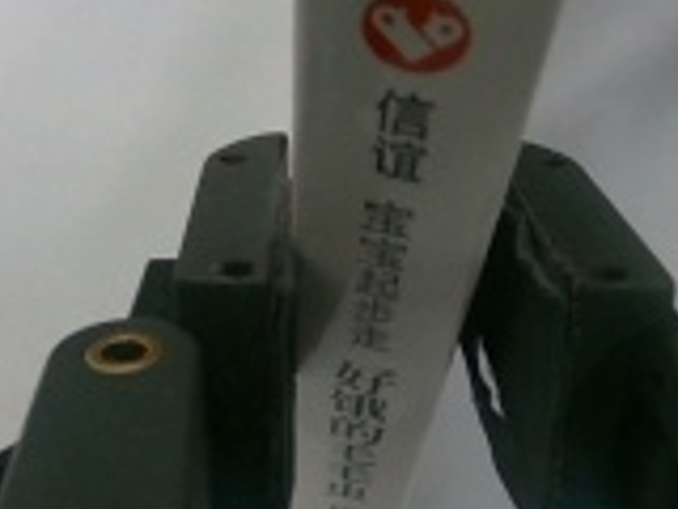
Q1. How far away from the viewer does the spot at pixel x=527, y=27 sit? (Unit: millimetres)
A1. 63 mm

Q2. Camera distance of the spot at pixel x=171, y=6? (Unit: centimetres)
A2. 23.1 cm

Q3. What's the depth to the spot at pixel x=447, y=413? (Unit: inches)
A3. 6.7 in

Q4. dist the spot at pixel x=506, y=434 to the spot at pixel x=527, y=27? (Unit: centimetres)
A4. 4.6 cm

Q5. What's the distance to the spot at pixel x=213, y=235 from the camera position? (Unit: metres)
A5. 0.088 m

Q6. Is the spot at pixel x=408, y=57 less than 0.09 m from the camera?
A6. yes

